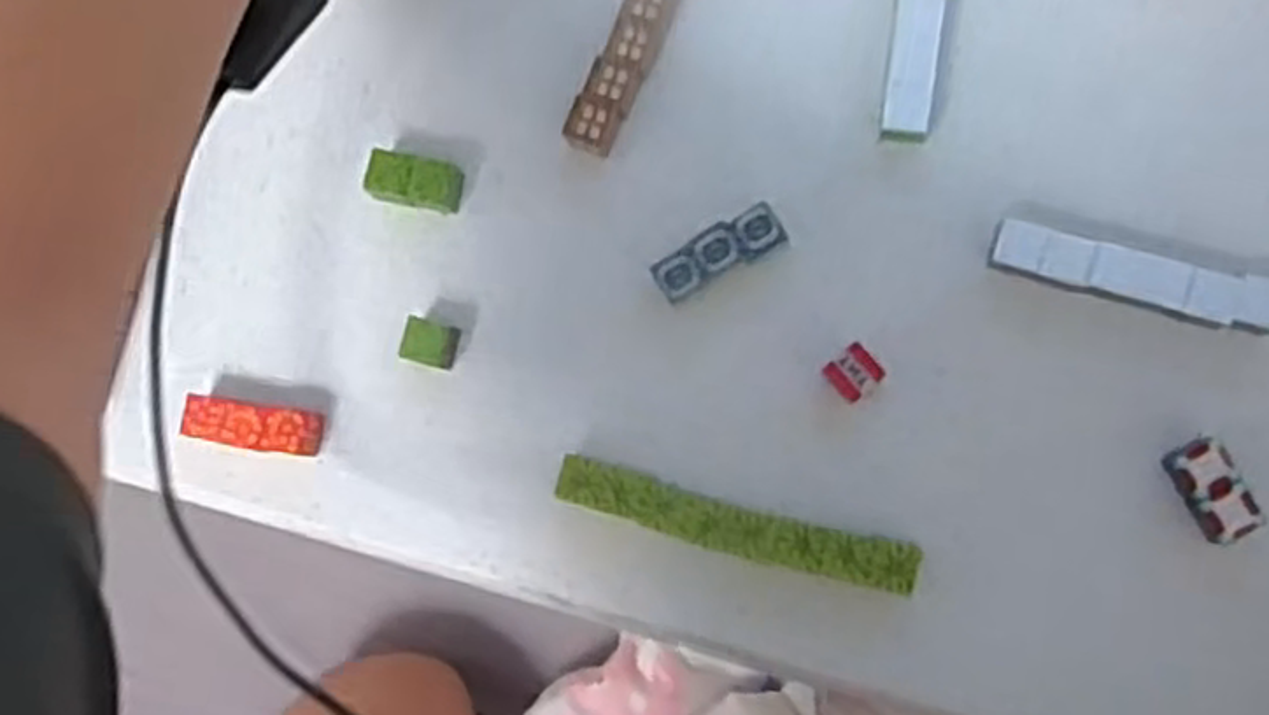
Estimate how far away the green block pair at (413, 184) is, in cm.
58.8
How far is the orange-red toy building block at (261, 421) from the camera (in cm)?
58.8
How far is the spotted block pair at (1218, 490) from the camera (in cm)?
52.5
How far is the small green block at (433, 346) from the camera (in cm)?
58.0
